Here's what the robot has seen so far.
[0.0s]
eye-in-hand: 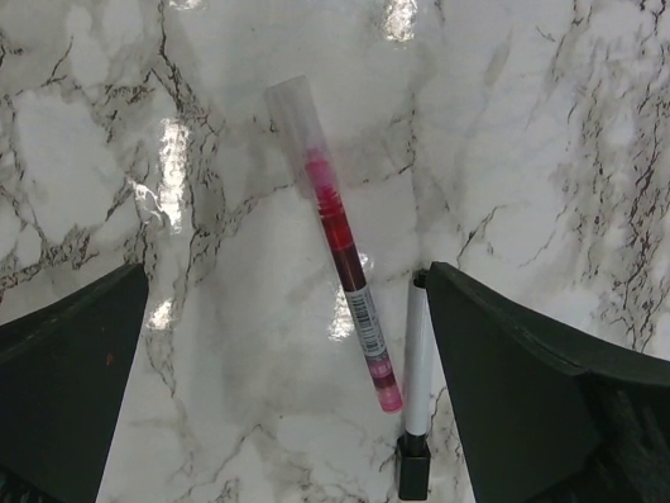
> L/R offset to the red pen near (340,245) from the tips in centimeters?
right: 2.0 centimeters
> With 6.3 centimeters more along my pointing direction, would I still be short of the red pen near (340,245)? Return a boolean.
false
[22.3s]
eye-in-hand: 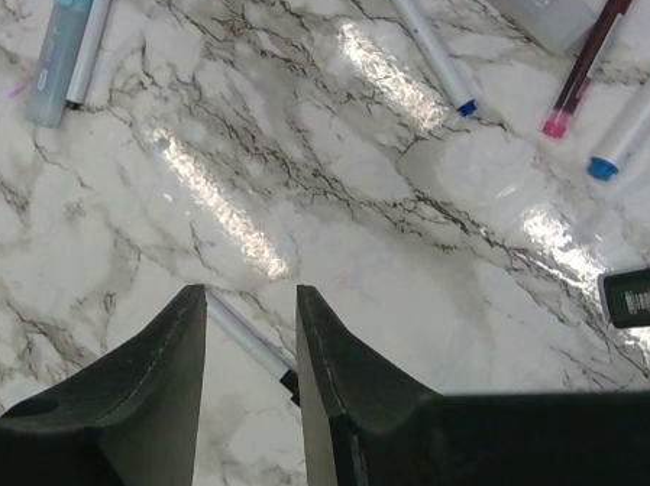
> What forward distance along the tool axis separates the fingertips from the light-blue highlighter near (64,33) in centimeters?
22.6 centimeters
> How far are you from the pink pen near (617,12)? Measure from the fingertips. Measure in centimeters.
21.9 centimeters
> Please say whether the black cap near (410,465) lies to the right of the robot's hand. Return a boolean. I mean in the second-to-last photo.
true
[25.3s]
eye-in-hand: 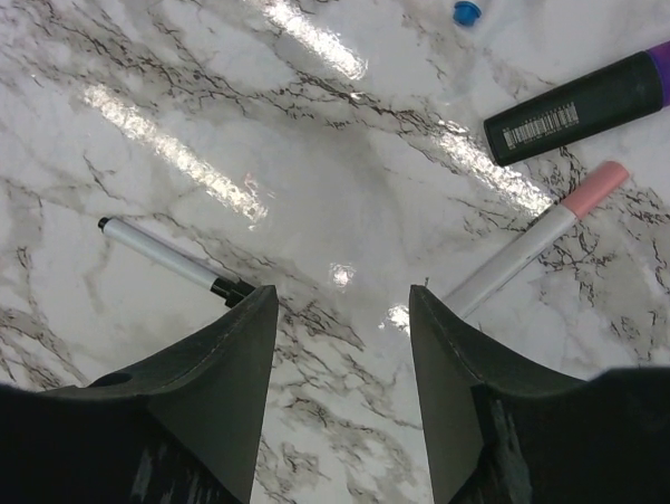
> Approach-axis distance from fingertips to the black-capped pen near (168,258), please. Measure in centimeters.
6.4 centimeters
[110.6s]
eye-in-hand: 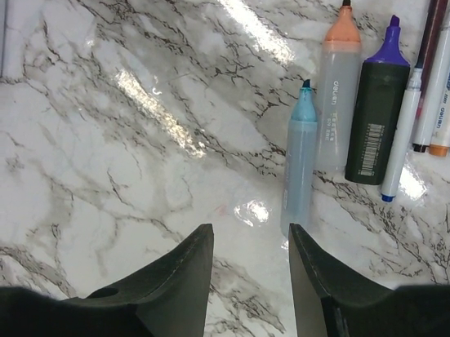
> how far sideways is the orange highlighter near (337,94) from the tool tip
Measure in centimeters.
right: 5.1 centimeters
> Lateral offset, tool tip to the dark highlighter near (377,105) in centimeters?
right: 7.5 centimeters
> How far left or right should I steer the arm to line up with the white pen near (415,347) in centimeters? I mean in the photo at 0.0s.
right: 5.2 centimeters
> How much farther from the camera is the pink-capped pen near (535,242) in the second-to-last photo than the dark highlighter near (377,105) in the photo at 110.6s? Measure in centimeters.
2.9 centimeters
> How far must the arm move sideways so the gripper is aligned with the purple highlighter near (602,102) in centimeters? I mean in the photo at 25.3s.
right: 11.4 centimeters
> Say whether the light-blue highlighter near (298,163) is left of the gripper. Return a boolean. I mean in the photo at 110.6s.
false
